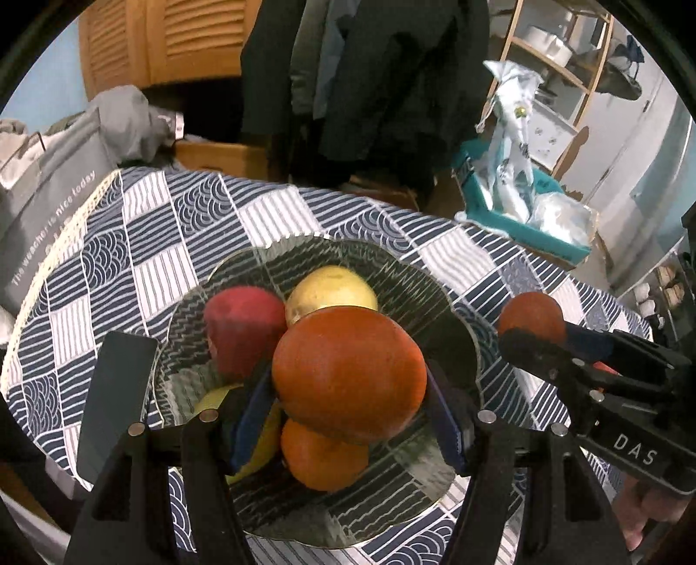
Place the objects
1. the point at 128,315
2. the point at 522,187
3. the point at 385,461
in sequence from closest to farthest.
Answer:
the point at 385,461, the point at 128,315, the point at 522,187

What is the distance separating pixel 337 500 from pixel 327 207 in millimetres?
291

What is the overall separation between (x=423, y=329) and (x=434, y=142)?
0.43 meters

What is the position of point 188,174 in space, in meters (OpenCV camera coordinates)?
(-0.210, -0.159, 0.286)

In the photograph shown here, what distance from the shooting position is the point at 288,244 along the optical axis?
0.807 feet

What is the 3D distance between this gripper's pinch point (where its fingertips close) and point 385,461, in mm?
117

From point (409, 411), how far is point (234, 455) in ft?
0.21

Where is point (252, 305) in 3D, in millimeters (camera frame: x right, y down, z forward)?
(-63, 8, 171)

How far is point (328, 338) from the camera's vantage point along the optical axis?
3.63 inches

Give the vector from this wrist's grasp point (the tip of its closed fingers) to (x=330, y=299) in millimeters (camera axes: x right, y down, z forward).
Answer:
(-10, -31, 45)

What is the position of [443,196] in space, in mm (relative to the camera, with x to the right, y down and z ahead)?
(215, -214, 538)

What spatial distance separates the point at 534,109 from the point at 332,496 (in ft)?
2.74

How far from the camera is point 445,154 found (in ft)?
1.60

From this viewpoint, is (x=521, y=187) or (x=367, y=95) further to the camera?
(x=521, y=187)

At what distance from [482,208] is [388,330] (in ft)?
1.34

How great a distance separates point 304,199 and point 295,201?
12 millimetres

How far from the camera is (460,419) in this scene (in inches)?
2.89

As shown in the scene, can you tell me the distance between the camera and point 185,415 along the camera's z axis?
0.559 feet

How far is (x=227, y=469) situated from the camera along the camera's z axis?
0.06 m

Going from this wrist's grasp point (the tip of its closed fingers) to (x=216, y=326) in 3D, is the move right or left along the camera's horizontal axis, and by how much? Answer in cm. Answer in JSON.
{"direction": "left", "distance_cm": 8.6}

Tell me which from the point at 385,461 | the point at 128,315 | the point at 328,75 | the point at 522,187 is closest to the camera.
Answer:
the point at 385,461

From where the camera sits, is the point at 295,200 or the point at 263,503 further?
the point at 295,200

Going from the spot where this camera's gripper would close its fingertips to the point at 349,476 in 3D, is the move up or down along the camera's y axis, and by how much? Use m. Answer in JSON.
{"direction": "down", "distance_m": 0.080}

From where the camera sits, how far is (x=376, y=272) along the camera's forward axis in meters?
0.24

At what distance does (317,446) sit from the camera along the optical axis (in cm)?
13.5

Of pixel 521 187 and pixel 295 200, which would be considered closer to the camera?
pixel 295 200

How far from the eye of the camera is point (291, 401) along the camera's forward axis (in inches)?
3.62
